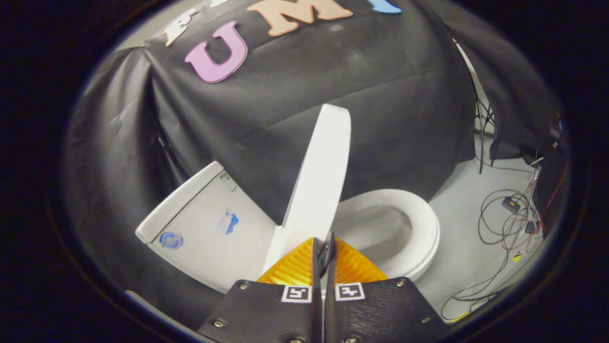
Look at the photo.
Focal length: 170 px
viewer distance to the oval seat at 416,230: 276mm
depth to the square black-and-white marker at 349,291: 61mm
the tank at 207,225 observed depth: 329mm
